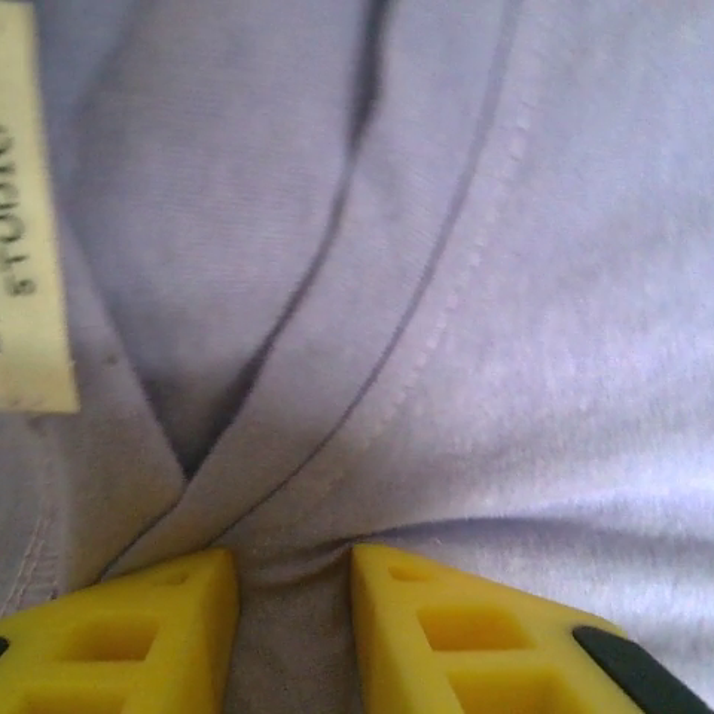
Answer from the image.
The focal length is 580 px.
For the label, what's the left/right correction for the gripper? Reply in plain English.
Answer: Something like 0.040 m left.
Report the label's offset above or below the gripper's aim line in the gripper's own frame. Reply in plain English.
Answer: 0.038 m up relative to the gripper axis.
